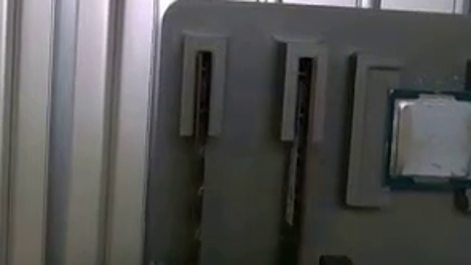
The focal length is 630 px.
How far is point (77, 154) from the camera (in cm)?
25.2
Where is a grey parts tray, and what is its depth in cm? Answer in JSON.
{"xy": [465, 257], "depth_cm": 25.1}
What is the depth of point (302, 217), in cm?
24.6
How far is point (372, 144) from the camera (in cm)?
23.7
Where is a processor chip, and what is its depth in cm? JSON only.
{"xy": [433, 125], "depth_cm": 23.4}
